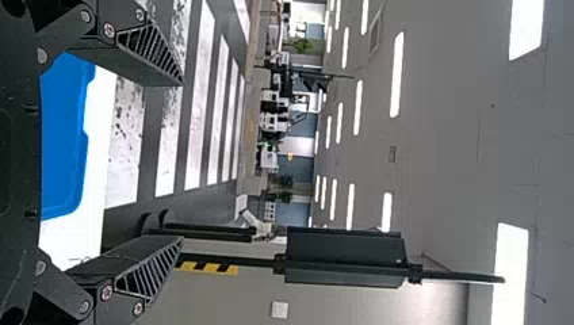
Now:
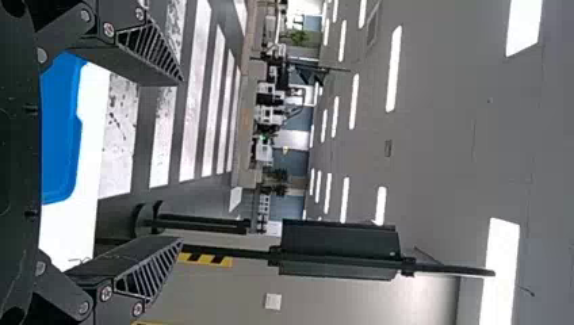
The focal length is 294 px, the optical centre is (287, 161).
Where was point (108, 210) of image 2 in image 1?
[114, 221]
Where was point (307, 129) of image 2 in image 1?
[312, 135]
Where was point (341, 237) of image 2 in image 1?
[347, 244]
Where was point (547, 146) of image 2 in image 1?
[554, 150]
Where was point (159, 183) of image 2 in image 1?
[164, 192]
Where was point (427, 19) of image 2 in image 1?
[429, 25]
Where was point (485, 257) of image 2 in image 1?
[494, 264]
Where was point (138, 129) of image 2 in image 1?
[144, 138]
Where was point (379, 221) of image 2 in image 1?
[385, 228]
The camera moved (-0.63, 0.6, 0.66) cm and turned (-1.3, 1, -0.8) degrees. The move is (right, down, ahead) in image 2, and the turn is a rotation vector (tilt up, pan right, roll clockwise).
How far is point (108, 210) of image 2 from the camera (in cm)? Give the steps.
In image 1: (114, 221)
Lens distortion: small
Without the rotation = (114, 221) rotated by (1.3, -1, 0.8) degrees = (107, 212)
Disparity in y = 212 - 210 = 2 px, too small to triangulate
Estimated depth ≈ 195.9 cm
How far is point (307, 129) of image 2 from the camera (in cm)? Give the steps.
In image 1: (312, 135)
Lens distortion: small
Without the rotation = (312, 135) rotated by (1.3, -1, 0.8) degrees = (307, 129)
Disparity in x = 307 - 307 = 0 px, too small to triangulate
Estimated depth ≈ 1316.6 cm
